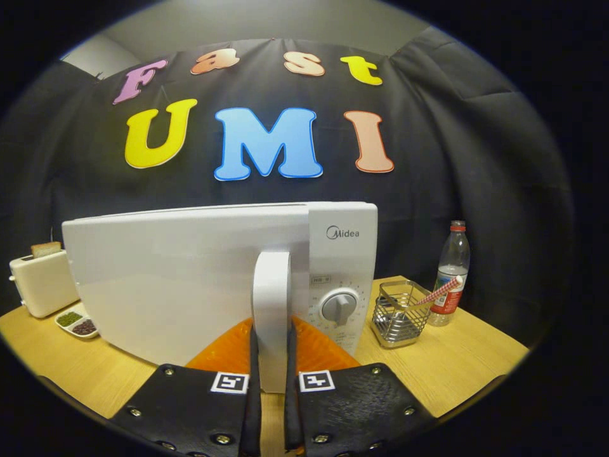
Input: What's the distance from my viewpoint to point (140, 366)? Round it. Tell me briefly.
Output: It's 0.16 m away.
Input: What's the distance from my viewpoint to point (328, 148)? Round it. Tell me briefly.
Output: It's 0.64 m away.
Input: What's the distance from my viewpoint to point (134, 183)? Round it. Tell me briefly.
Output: It's 0.52 m away.
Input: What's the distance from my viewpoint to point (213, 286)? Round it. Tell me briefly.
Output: It's 0.13 m away.
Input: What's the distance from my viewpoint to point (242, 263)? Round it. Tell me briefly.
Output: It's 0.13 m away.
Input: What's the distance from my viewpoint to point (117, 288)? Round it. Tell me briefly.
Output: It's 0.12 m away.
